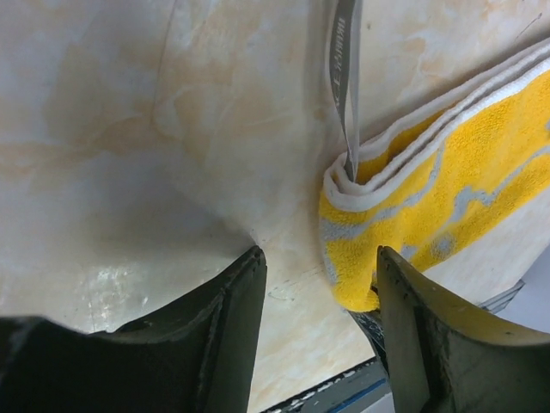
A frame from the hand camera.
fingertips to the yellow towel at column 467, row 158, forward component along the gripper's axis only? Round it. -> 2 in
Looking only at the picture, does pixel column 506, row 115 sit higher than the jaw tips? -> yes
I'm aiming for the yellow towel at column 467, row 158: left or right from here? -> right
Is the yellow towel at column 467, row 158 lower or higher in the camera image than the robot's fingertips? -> higher
